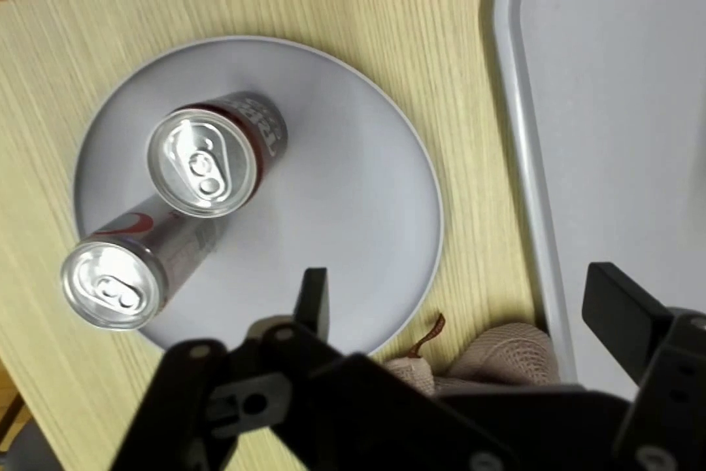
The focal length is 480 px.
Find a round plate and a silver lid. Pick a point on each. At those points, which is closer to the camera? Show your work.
Round plate: at (340, 213), depth: about 35.5 cm
Silver lid: at (201, 154), depth: about 23.3 cm
Comparison: 23.3 < 35.5
Closer: silver lid
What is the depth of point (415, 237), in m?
0.358
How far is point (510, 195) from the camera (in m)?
0.355
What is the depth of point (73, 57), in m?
0.316
